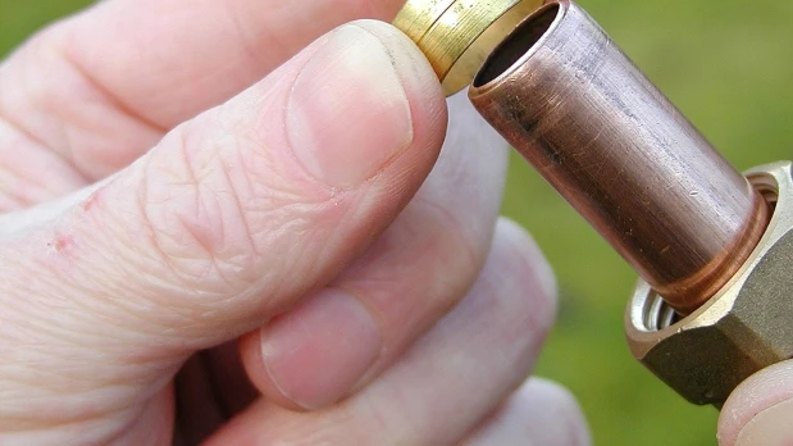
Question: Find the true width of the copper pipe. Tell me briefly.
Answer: Just about 0.6 in.

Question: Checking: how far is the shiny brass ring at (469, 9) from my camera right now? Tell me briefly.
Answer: 6.5 in from the camera.

